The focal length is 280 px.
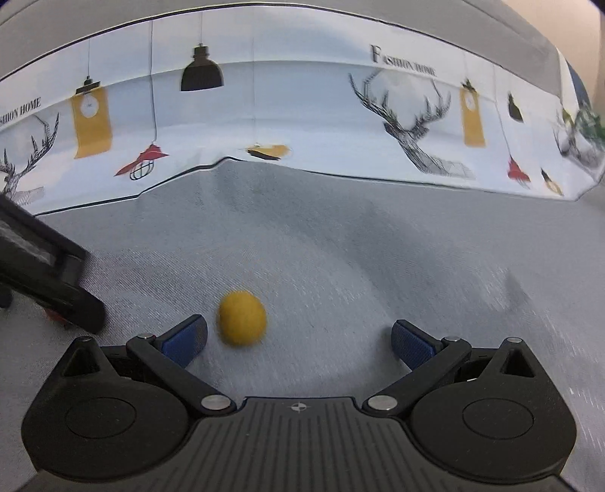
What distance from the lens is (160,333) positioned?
0.128 m

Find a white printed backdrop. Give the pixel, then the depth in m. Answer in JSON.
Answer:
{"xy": [303, 113], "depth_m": 0.343}

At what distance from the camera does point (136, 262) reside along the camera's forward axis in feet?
0.534

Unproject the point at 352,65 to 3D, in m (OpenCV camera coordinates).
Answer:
(0.072, -0.258, 0.322)

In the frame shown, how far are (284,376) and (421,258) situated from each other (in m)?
0.116

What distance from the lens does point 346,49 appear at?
31.0 cm

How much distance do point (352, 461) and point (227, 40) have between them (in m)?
0.400

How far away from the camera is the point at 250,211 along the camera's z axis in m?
0.205

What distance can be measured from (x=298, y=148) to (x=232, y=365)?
9.84 inches

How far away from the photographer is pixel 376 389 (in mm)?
114

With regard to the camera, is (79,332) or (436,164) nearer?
(79,332)

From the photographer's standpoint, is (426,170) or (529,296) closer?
(529,296)

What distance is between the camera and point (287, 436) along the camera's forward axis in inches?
1.86

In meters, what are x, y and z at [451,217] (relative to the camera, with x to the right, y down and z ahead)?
(0.143, -0.034, 0.240)

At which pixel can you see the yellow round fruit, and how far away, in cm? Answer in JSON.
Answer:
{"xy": [242, 319], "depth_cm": 12.8}

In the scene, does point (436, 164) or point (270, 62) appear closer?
point (270, 62)

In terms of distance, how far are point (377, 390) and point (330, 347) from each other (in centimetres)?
3.1

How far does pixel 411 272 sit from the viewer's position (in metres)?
0.167

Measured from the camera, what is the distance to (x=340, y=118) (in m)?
0.354
